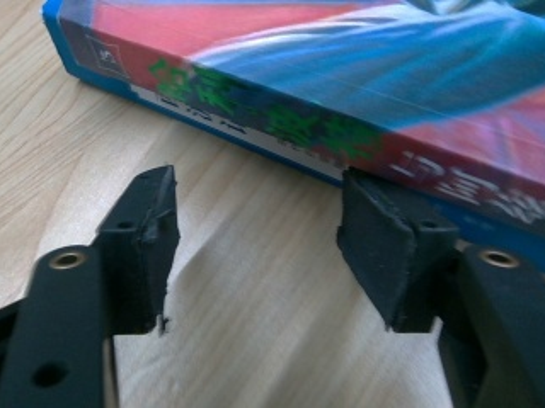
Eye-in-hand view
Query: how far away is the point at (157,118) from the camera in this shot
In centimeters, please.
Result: Close to 13.7 cm.
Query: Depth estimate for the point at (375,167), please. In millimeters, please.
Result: 85 mm or so.
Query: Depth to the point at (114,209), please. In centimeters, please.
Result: Close to 7.6 cm.
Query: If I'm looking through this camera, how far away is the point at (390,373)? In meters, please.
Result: About 0.098 m from the camera.
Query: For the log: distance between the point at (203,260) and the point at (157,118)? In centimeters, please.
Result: Approximately 6.1 cm.
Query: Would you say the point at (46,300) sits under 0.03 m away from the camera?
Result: No.
